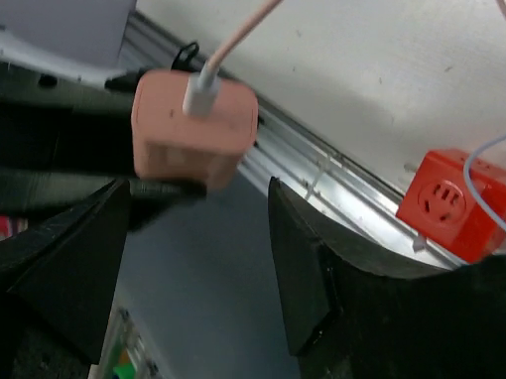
Distance from the jaw tips to the orange-red socket block at x=438, y=205 along the approach axis? Give it in centimetres. Leave out the unit.
=> 5.8
Is the tool tip left of the orange-red socket block at x=438, y=205? Answer yes or no.
=> yes
